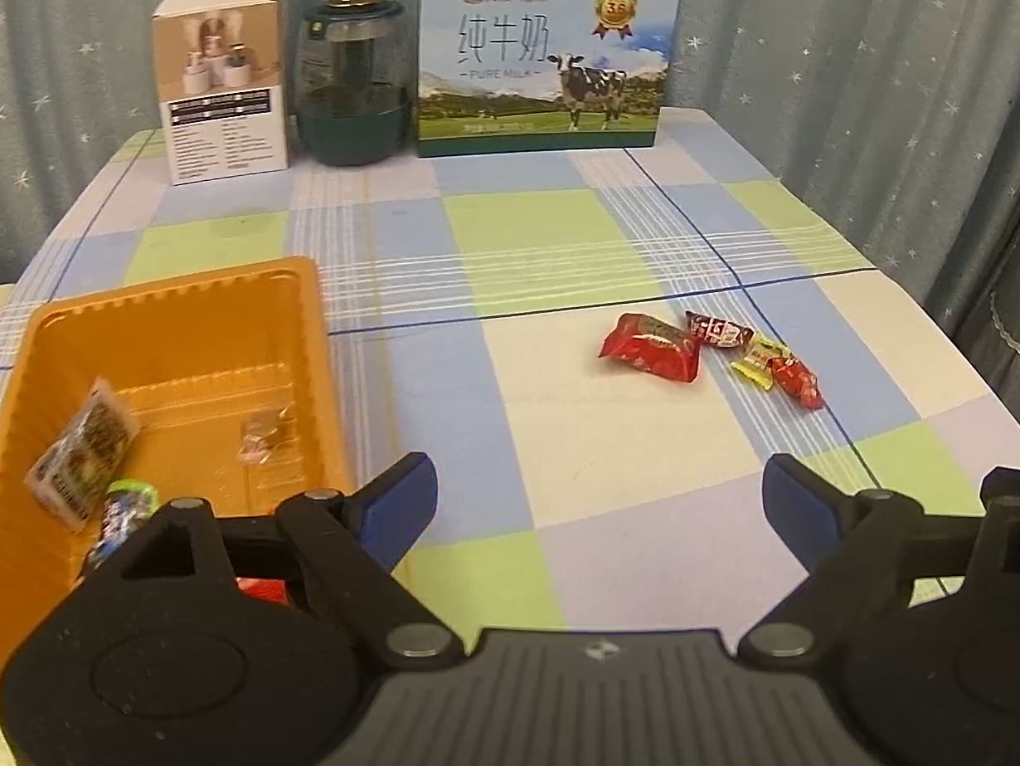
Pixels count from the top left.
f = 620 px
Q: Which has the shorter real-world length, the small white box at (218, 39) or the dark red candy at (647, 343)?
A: dark red candy
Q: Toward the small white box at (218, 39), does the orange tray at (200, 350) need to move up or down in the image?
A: up
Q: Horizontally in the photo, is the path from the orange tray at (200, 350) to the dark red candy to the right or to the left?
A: right
